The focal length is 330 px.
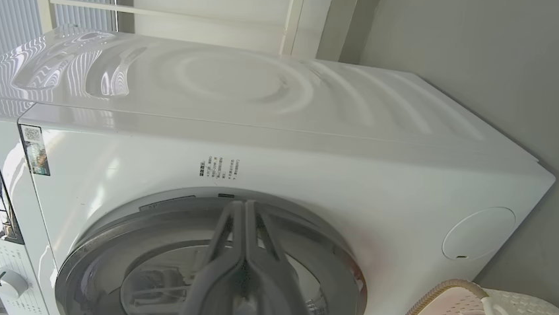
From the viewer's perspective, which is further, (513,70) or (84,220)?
(513,70)

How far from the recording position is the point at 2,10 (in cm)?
111.3

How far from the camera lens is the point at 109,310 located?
47.2cm

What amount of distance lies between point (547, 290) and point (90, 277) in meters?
0.652

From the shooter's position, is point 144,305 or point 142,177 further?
point 144,305

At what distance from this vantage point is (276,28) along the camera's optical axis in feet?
4.193

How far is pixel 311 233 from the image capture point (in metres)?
0.420

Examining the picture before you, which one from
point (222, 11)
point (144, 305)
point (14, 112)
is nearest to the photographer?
point (14, 112)

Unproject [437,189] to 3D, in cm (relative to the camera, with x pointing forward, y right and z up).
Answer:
(45.4, 20.5, -4.3)

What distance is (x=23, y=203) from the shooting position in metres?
0.380

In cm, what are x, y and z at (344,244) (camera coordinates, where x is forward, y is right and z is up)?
(45.7, 8.8, -12.2)

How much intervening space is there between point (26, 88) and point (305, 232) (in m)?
0.424

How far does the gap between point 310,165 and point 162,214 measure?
193 mm

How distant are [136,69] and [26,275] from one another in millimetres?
380

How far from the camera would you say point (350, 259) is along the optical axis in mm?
454

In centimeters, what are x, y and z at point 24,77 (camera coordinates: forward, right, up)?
(43.4, -37.3, 11.9)

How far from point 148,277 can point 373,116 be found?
0.446 metres

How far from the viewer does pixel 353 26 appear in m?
1.130

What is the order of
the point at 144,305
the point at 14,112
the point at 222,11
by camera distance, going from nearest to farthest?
1. the point at 14,112
2. the point at 144,305
3. the point at 222,11

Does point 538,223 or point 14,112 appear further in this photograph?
point 538,223

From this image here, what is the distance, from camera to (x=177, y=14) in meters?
1.199

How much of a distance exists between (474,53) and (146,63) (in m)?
0.630

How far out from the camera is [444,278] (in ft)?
1.796
